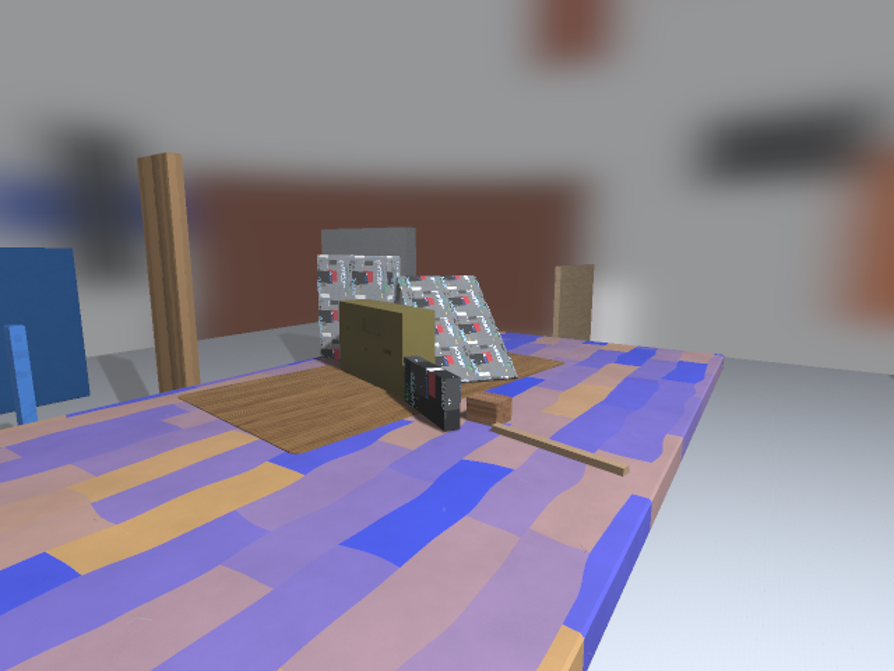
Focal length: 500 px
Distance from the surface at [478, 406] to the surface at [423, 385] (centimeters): 6.4cm
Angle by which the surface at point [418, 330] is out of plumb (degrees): 0 degrees
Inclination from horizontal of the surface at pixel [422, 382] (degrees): 90 degrees
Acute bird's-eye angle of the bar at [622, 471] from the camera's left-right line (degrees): 46 degrees
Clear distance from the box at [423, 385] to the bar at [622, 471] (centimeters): 3.2cm
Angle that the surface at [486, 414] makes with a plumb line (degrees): 0 degrees
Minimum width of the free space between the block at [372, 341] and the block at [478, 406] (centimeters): 9.7cm
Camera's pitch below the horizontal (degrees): 10 degrees
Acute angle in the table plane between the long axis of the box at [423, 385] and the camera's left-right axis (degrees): 65 degrees
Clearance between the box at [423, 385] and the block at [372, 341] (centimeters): 1.1cm
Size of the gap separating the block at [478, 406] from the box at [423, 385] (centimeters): 2.1cm
